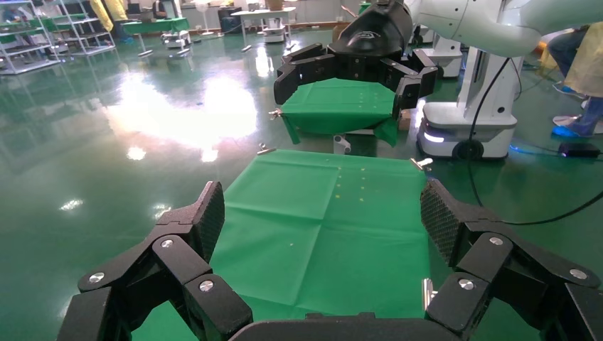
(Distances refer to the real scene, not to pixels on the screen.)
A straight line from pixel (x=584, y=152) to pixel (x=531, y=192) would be 0.58 m long.
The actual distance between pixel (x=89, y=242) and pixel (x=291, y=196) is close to 1.06 m.
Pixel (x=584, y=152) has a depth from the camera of 1.66 m.
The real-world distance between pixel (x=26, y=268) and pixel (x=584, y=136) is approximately 2.93 m.
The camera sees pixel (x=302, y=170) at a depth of 0.99 m.
